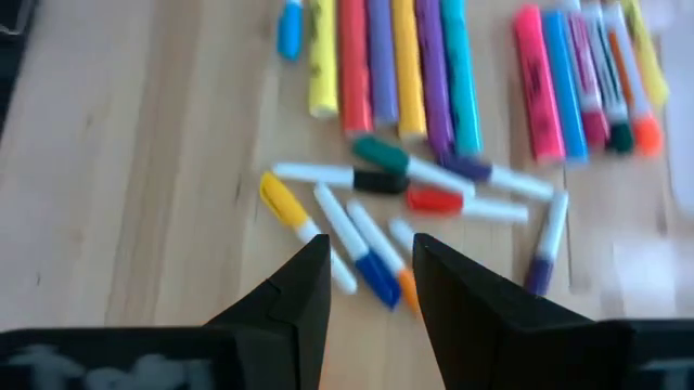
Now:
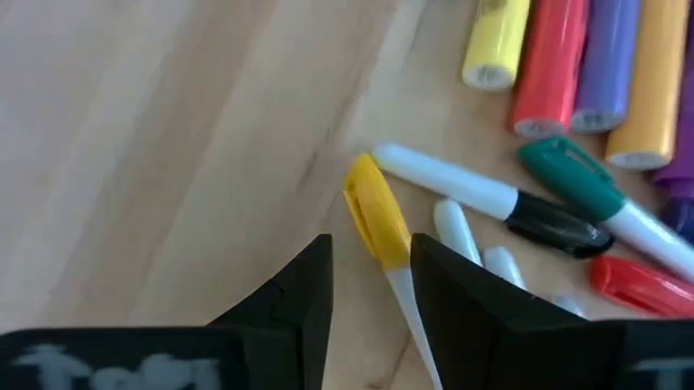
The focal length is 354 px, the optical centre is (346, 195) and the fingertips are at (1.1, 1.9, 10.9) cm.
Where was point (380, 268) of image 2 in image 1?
[292, 232]
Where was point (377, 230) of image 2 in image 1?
[287, 212]
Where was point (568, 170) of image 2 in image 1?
[378, 151]
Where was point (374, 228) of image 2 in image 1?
[284, 211]
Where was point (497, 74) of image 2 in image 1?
[327, 110]
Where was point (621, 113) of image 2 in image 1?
[397, 115]
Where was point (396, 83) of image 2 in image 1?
[275, 126]
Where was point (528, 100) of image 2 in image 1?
[348, 120]
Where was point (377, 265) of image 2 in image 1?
[290, 231]
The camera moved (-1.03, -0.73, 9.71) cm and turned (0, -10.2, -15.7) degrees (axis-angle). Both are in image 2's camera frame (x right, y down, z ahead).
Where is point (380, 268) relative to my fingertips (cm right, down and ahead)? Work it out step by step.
In image 1: (292, 232)
Lens distortion: small
Corrected for the turn = (292, 232) rotated by (0, 10.2, 15.7) degrees = (347, 224)
Shift in y = 224 - 268 = -44 px
Pixels from centre = 224 - 195 = 29 px
Depth = (focal length * move down - pixels from centre * move ahead) / shift = (354 * (-0.73) - 29 * 9.71) / (-44) = (-258.42 - 281.59) / (-44) = -540.01 / (-44) = 12.3 cm
Right of the camera = (x - centre x) * depth / focal length = (380 - 346) * 12.3 / 354 = 1.2 cm
Down from the camera = (y - centre y) * depth / focal length = (268 - 195) * 12.3 / 354 = 2.5 cm
Offset = (right, down, depth) - fingertips = (1.2, 2.5, 12.3) - (1.1, 1.9, 10.9) = (0.1, 0.6, 1.4) cm
Would the fingertips close on that exact spot? maybe
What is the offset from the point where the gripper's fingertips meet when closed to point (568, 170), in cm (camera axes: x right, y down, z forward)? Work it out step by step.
In image 1: (378, 151)
Lens distortion: small
Corrected for the turn = (378, 151) rotated by (0, 10.2, 15.7) degrees = (454, 169)
Shift in x = 454 - 568 = -114 px
Pixels from centre = 454 - 346 = 108 px
Depth = (focal length * move right - pixels from centre * move ahead) / shift = (354 * (-1.03) - 108 * 9.71) / (-114) = (-364.62 - 1048.68) / (-114) = -1413.3 / (-114) = 12.4 cm
Right of the camera ~ 7.9 cm
Down from the camera ~ -0.9 cm
Offset = (right, down, depth) - fingertips = (7.9, -0.9, 12.4) - (1.1, 1.9, 10.9) = (6.8, -2.8, 1.5) cm
Would the fingertips close on that exact spot? no
